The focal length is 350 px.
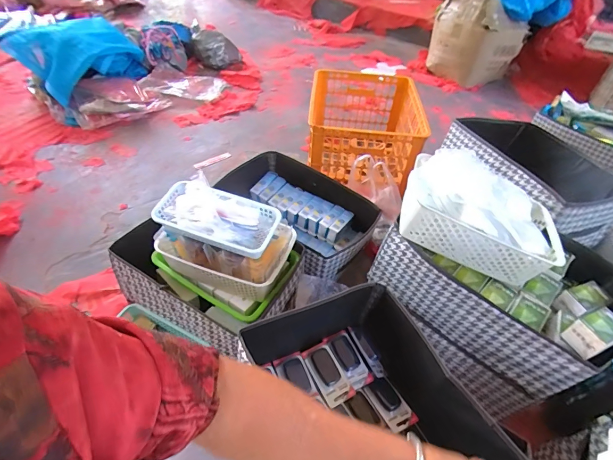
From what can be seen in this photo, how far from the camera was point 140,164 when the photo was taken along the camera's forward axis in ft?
4.387

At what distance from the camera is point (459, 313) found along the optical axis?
667 millimetres

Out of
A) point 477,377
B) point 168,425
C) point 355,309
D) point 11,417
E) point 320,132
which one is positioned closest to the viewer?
point 11,417

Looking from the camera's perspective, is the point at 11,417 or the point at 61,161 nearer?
the point at 11,417

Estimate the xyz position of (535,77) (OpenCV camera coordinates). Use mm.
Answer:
(1358, -904, 2059)

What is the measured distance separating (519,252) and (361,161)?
63.6 centimetres

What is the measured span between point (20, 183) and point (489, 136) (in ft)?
5.293

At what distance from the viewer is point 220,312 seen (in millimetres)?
840

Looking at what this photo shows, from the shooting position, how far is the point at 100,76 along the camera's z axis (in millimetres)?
1653

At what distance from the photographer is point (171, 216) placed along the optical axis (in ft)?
2.492

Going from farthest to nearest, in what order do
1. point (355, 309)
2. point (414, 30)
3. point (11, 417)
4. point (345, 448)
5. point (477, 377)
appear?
point (414, 30) → point (477, 377) → point (355, 309) → point (345, 448) → point (11, 417)

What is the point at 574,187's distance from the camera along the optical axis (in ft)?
3.337

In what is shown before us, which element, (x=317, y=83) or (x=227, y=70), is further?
(x=227, y=70)

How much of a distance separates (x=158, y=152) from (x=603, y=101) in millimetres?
2282

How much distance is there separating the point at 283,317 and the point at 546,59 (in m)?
2.275

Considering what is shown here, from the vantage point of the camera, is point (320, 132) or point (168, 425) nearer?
point (168, 425)

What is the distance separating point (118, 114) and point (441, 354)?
1535 millimetres

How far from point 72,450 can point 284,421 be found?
17.8 cm

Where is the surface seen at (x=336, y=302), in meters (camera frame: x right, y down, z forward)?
(0.052, 0.126, 0.606)

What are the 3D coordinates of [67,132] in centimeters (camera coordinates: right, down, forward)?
(-96.7, -39.6, 140.8)

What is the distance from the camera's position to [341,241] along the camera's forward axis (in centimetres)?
105.9

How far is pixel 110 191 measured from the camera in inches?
47.67

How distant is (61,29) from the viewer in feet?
5.006
